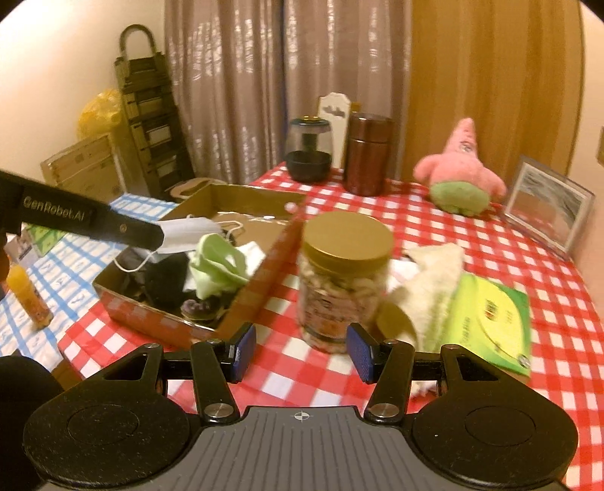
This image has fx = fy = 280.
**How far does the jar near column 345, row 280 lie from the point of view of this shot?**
10.3 in

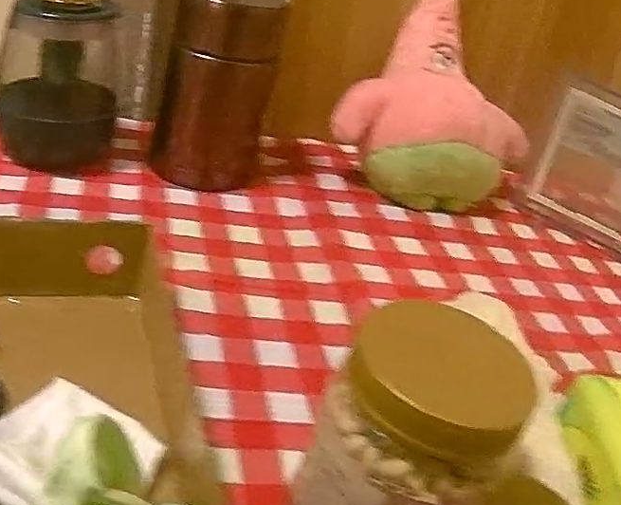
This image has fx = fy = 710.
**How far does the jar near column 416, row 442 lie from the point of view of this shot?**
11.6 in

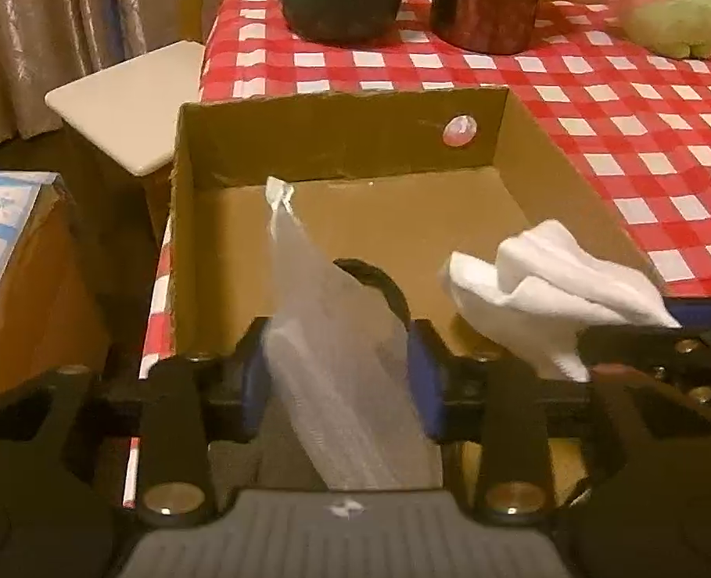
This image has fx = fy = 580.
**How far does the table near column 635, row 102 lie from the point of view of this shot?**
19.2 in

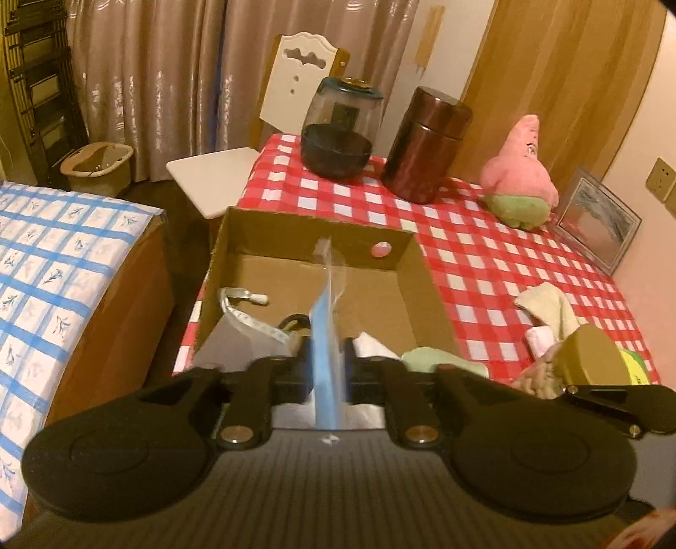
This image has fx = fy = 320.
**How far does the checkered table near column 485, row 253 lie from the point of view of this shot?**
19.2 in

